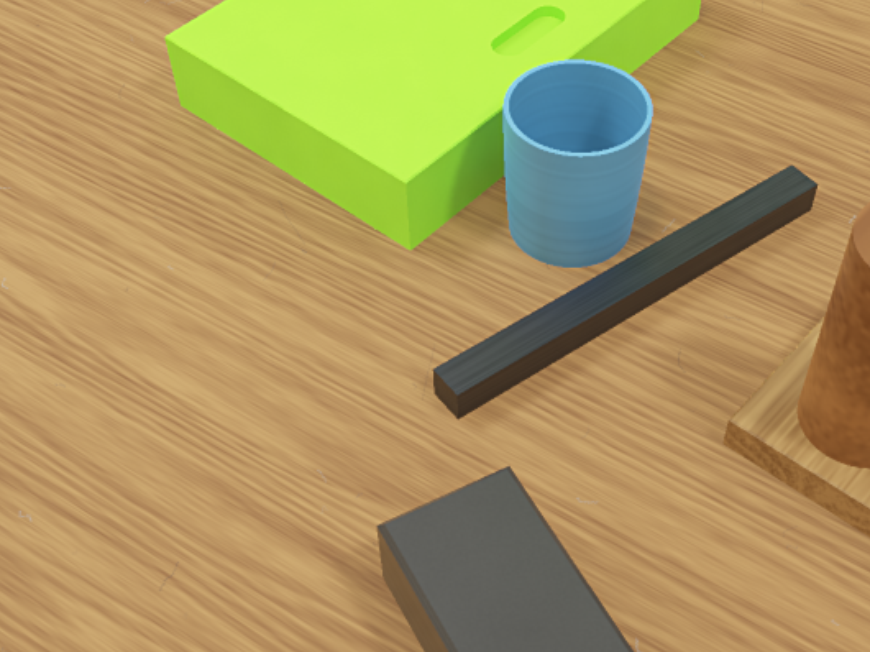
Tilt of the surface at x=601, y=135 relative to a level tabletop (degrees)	87 degrees
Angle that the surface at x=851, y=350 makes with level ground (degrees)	90 degrees
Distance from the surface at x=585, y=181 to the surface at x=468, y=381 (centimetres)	6.4 cm
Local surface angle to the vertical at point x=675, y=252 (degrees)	90 degrees
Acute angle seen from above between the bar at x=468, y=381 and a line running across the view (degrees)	35 degrees
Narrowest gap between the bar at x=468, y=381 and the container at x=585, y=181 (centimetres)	0.9 cm
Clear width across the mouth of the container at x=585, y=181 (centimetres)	3.8 cm
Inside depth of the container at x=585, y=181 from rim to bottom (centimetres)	4.1 cm
